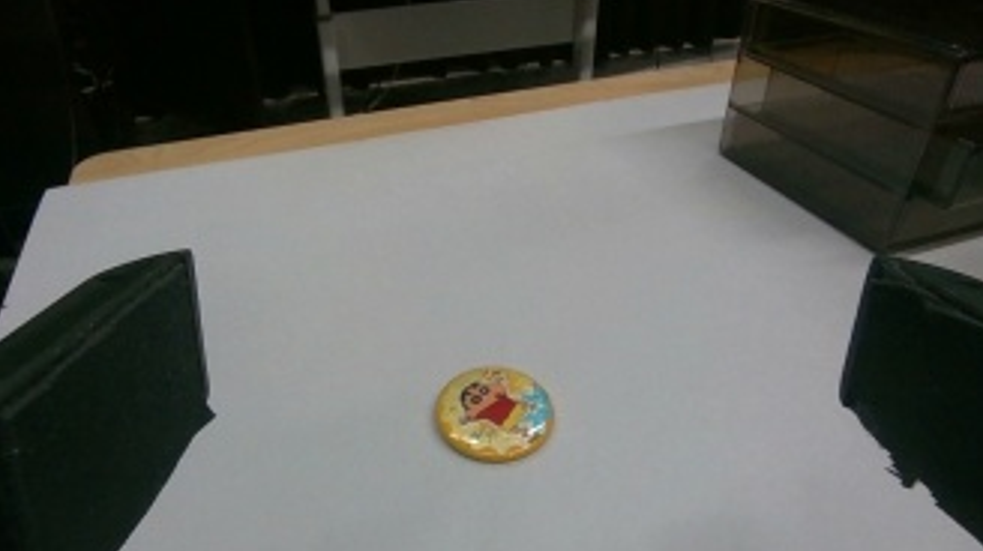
Input: Planning a pinch grasp on the round glittery yellow cartoon badge at <495, 411>: how wide is it?
Output: 44 millimeters
